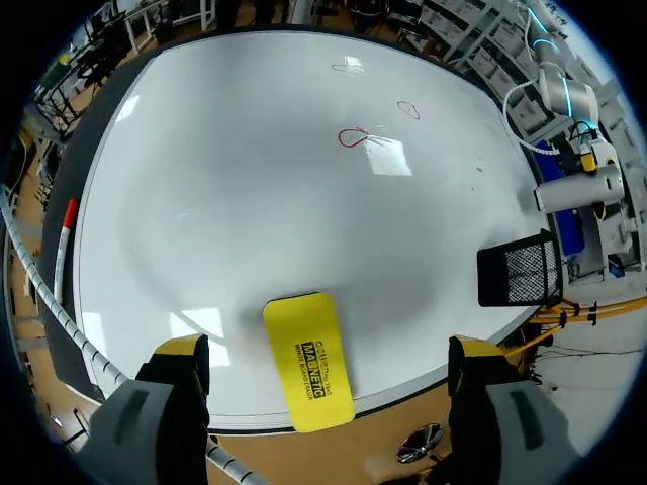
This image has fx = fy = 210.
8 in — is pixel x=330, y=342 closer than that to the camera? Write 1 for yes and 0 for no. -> 1
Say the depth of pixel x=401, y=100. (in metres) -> Pixel x=401, y=100 sits about 0.25 m away.
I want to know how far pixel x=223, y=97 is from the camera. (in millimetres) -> That's 185 mm.
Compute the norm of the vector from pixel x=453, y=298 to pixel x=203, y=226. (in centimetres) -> About 25 cm, straight-line.
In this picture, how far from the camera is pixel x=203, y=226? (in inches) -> Depth: 6 in.
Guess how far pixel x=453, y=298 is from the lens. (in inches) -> 8 in from the camera.
